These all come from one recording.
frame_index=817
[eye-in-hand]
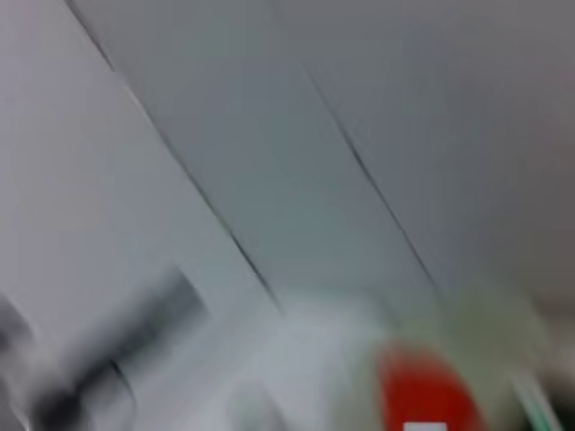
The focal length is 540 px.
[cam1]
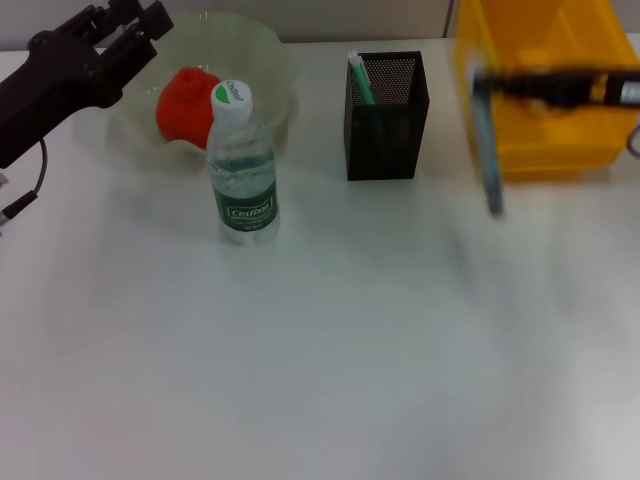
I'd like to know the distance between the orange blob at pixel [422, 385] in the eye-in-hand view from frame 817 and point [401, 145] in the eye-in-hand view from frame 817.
I get 23.0 cm.
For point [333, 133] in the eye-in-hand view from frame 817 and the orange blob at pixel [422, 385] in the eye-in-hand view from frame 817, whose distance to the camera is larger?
Probably point [333, 133] in the eye-in-hand view from frame 817.
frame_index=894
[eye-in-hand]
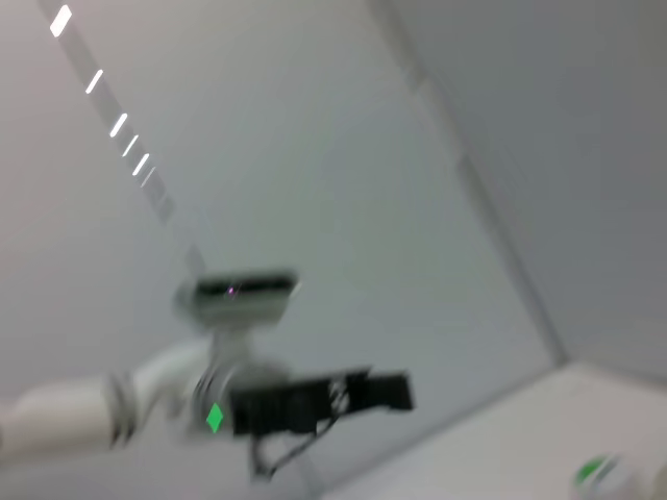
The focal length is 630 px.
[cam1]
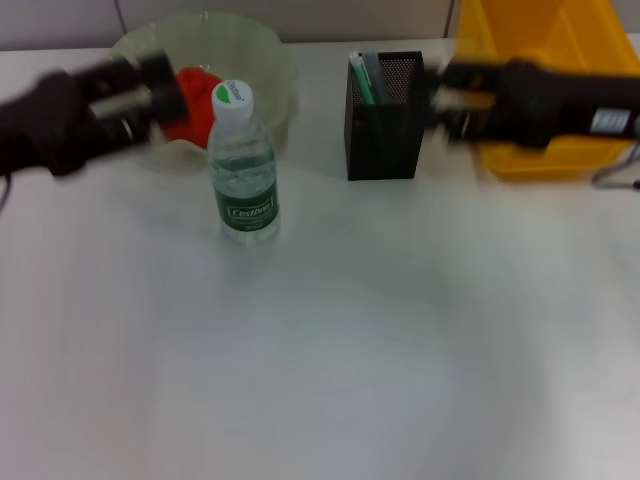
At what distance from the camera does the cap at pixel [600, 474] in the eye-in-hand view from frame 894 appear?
The cap at pixel [600, 474] in the eye-in-hand view from frame 894 sits about 66.0 cm away.
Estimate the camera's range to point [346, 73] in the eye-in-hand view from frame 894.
Roughly 94.9 cm from the viewpoint.
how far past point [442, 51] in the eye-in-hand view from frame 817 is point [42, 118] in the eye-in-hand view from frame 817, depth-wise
36.1 cm, approximately.
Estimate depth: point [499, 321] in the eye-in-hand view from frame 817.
Its depth is about 54.3 cm.
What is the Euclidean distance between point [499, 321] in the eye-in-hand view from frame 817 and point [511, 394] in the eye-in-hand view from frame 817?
Around 9.3 cm, point to point.
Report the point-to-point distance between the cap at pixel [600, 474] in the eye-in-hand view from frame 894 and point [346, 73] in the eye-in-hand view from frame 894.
Straight line: 63.2 cm.
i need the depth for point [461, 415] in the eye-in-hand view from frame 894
Somewhere near 98.4 cm.
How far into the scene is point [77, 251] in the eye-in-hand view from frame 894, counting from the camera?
86.6 cm or so.
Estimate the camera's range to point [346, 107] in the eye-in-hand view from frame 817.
Maybe 55.7 cm.
